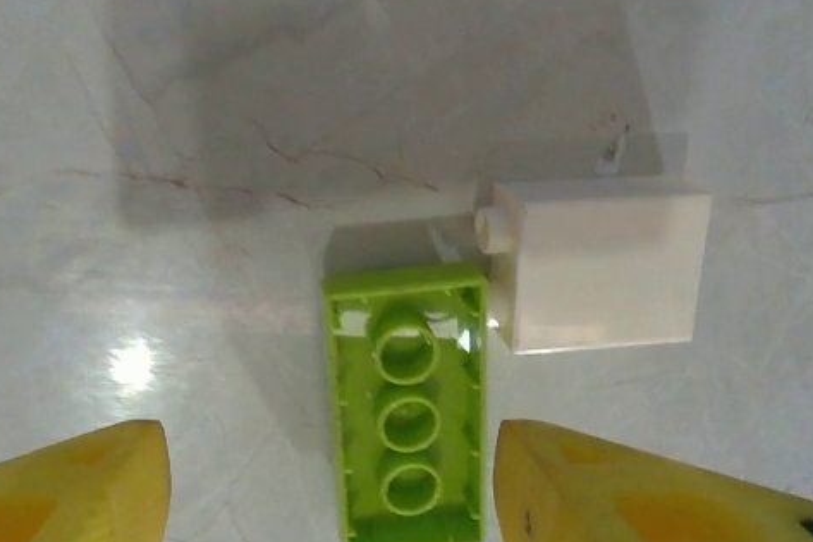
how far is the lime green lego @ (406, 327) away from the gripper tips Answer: 4.2 centimeters
